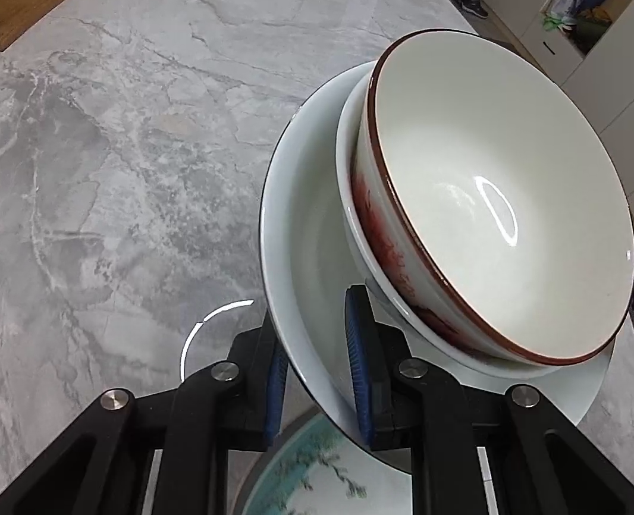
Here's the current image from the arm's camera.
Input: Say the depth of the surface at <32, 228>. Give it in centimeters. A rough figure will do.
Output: 20
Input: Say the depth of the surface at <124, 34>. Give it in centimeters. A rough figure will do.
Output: 29
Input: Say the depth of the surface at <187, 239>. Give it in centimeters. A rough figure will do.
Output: 23
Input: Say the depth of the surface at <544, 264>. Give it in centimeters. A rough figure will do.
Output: 13
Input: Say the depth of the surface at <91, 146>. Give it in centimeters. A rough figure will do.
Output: 24
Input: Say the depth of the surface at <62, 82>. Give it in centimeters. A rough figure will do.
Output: 25
